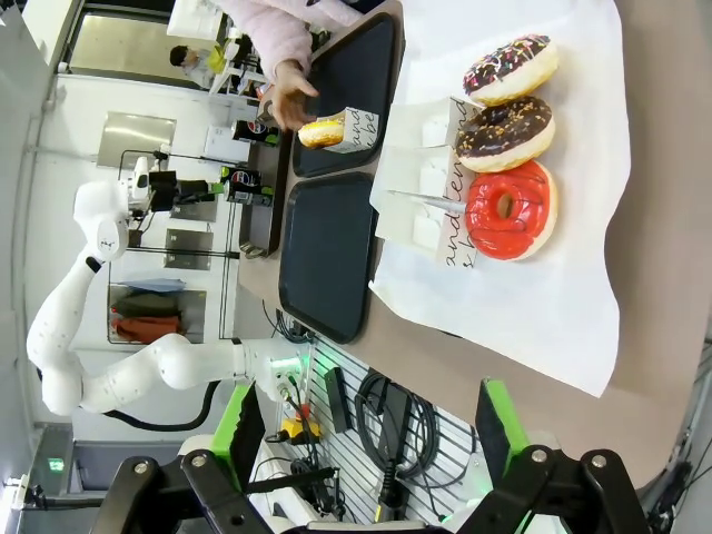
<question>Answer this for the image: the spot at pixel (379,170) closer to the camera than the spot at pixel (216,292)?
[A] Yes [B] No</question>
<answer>A</answer>
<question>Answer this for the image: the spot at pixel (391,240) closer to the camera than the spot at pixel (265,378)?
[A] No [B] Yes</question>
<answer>B</answer>
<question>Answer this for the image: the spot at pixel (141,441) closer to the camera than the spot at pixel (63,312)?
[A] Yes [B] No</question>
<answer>B</answer>
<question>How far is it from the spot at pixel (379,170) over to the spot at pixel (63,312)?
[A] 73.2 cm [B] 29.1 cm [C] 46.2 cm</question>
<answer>A</answer>
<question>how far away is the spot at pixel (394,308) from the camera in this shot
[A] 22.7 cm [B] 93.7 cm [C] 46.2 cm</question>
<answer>C</answer>
